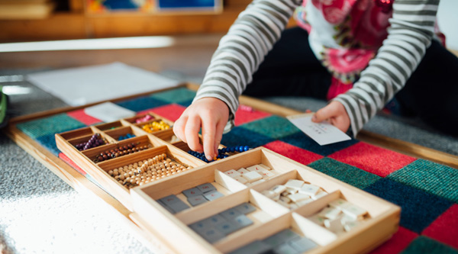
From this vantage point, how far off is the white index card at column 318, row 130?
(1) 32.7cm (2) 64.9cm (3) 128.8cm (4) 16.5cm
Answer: 2
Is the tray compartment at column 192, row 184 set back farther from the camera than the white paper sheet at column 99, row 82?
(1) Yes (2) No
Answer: 2
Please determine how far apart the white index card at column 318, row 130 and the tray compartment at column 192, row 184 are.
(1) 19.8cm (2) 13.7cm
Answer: 1
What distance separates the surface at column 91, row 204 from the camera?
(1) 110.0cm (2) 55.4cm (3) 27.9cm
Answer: 2
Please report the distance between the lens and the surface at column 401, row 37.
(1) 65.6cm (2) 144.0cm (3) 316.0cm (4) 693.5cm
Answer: 1
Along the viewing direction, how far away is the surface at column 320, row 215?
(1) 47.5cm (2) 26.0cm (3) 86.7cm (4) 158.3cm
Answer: 1
